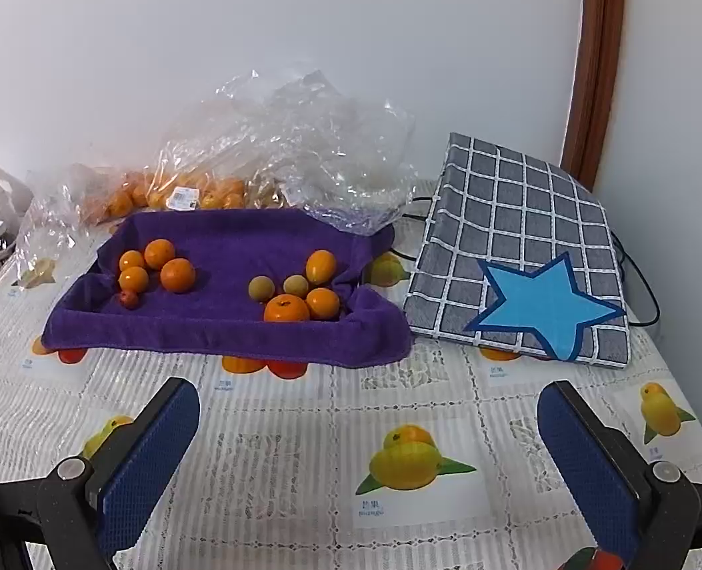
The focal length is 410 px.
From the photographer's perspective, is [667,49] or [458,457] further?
[667,49]

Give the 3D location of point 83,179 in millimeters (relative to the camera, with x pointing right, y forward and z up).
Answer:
(-404, 506, 153)

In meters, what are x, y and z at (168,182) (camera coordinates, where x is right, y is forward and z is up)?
(-0.289, 0.587, 0.158)

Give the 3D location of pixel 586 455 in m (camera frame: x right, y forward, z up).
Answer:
(0.053, 0.077, -0.040)

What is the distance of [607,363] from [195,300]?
429 mm

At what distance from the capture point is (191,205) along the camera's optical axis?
565 millimetres

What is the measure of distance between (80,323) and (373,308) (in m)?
0.307

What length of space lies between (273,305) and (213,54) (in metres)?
0.440

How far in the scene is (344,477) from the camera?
28.1 cm

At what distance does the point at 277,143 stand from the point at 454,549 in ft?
1.756

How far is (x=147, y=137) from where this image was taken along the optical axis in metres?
0.623

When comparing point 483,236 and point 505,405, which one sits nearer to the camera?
point 505,405

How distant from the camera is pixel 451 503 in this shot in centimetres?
25.8

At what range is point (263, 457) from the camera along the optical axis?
294 millimetres

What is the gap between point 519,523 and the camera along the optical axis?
0.781ft

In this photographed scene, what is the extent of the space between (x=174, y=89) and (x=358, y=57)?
305 mm

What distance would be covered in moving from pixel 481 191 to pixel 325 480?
389 millimetres

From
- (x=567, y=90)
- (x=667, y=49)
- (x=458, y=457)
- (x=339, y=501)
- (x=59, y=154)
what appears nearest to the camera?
(x=339, y=501)

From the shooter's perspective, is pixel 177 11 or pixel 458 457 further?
pixel 177 11

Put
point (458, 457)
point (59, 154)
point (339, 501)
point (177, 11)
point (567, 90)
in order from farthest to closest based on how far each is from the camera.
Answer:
point (59, 154) → point (567, 90) → point (177, 11) → point (458, 457) → point (339, 501)

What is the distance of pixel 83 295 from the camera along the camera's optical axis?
1.302ft

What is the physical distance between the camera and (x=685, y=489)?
0.052m

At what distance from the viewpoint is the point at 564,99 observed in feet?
1.917
